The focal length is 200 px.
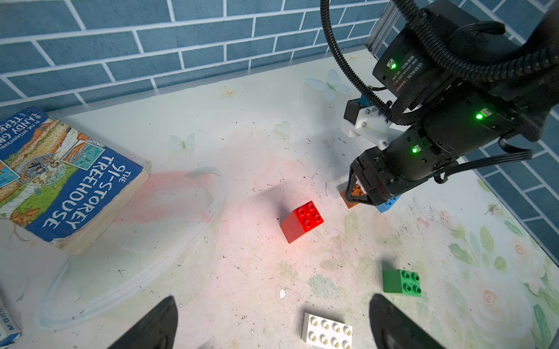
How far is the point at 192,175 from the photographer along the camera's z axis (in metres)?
0.326

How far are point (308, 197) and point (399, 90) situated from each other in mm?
206

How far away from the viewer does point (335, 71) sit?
503 millimetres

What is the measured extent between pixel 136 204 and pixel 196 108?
19.4 cm

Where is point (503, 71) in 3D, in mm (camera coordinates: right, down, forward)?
(156, -73, 134)

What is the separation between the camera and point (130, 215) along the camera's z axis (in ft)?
0.938

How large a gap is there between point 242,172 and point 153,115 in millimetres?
189

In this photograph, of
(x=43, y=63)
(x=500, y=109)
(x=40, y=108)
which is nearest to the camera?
(x=500, y=109)

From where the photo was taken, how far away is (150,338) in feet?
0.234

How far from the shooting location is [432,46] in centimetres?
15.2

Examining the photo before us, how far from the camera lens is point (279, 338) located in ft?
0.864

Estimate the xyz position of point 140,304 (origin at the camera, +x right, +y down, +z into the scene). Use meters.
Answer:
(-0.169, 0.140, 0.249)

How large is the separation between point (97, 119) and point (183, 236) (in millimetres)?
243

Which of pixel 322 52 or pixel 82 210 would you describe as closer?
pixel 82 210

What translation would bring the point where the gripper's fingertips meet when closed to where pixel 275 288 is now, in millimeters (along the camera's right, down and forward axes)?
(3, 88, 190)

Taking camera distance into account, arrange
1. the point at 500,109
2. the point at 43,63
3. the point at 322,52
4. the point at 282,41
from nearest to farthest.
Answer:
the point at 500,109 → the point at 43,63 → the point at 282,41 → the point at 322,52

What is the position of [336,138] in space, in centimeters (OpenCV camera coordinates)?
(13.4, -9.5, 41.7)

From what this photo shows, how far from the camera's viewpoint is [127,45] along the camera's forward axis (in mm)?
318

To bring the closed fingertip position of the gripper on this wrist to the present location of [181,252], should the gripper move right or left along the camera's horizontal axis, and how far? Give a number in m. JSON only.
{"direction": "left", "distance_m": 0.131}

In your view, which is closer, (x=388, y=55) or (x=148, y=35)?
(x=388, y=55)

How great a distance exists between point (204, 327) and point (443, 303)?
15.09 inches

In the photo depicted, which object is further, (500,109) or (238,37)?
(238,37)

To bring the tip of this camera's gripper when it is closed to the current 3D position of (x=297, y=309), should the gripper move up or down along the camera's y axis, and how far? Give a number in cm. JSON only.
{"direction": "down", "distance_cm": 11.4}

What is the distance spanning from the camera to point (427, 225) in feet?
1.252

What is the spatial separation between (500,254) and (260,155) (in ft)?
1.691

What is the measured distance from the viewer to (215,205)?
1.033 ft

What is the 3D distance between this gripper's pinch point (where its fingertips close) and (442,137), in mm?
202
